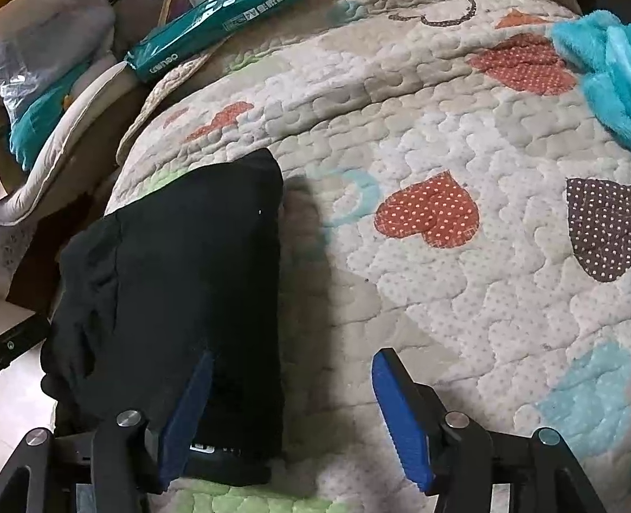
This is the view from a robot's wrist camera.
distance camera the spot at <204, 40>
Reply in plain English.
The distance between the camera and the spot at <204, 40> comes out to 0.426 meters.
Camera-to-spot at <64, 211> range? Reply in plain English.
Seen from the camera, the spot at <64, 211> lies at a depth of 1.053 meters.
How far away from the viewer does the spot at <420, 299> sit? Reply in plain English.
The spot at <420, 299> is at a depth of 0.169 meters.
